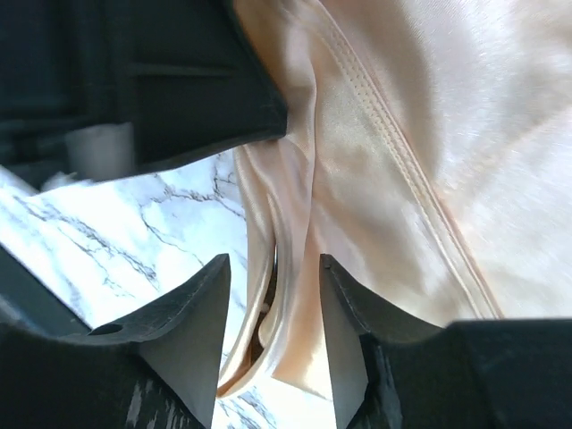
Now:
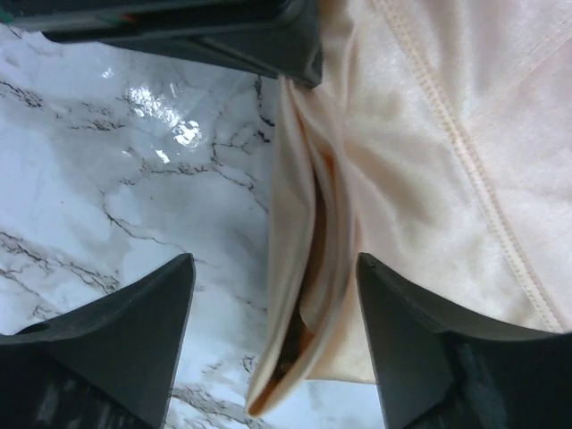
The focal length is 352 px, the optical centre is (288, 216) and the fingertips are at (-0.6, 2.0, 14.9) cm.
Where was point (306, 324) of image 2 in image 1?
[260, 340]
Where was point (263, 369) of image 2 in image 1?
[231, 359]
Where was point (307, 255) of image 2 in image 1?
[269, 278]
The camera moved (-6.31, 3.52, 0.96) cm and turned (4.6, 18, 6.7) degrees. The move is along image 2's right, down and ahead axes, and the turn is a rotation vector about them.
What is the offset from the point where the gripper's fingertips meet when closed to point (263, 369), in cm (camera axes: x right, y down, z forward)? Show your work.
Match in image 1: (231, 359)
Lens distortion: small
Corrected for the turn = (231, 359) rotated by (-4.6, -18, -6.7) degrees = (125, 424)
Parallax in x = 125 - 263 = -138 px
Pixels from centre = 125 - 288 = -163 px
Depth = (focal length · move right - pixels from centre · move ahead) / parallax = (352 · (-6.31) - (-163) · 0.96) / (-138) = (-2221.12 - (-156.48)) / (-138) = -2064.64 / (-138) = 15.0 cm
Right of the camera = (x - centre x) · depth / focal length = (263 - 288) · 15.0 / 352 = -1.1 cm
Down from the camera = (y - centre y) · depth / focal length = (369 - 216) · 15.0 / 352 = 6.5 cm
From the fingertips = (right, down, depth) - fingertips = (-1.1, 6.5, 15.0) - (-0.6, 2.0, 14.9) = (-0.5, 4.5, 0.1) cm
Between the fingers? no
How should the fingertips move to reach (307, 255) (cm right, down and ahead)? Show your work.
Match in image 1: (269, 278)
Lens distortion: small
Corrected for the turn = (269, 278) rotated by (-4.6, -18, -6.7) degrees = (161, 322)
Parallax in x = 161 - 307 = -146 px
Pixels from centre = 161 - 288 = -127 px
Depth = (focal length · move right - pixels from centre · move ahead) / parallax = (352 · (-6.31) - (-127) · 0.96) / (-146) = (-2221.12 - (-121.92)) / (-146) = -2099.2 / (-146) = 14.4 cm
Right of the camera = (x - centre x) · depth / focal length = (307 - 288) · 14.4 / 352 = 0.8 cm
Down from the camera = (y - centre y) · depth / focal length = (255 - 216) · 14.4 / 352 = 1.6 cm
From the fingertips = (right, down, depth) - fingertips = (0.8, 1.6, 14.4) - (-0.6, 2.0, 14.9) = (1.4, -0.4, -0.5) cm
Between the fingers? yes
